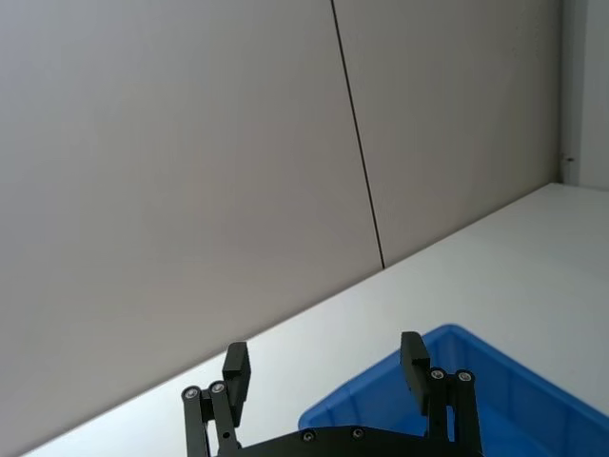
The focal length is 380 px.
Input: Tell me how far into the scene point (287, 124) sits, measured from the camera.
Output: I'd say 48.7 centimetres.
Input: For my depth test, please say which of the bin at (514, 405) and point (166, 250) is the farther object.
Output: It would be point (166, 250).
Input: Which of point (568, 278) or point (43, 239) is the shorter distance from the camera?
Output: Point (43, 239) sits closer.
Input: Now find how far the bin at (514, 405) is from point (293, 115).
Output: Roughly 39.1 centimetres.
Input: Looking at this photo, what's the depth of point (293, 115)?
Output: Its depth is about 48.8 centimetres.
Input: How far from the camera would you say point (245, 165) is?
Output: Around 47.6 centimetres.
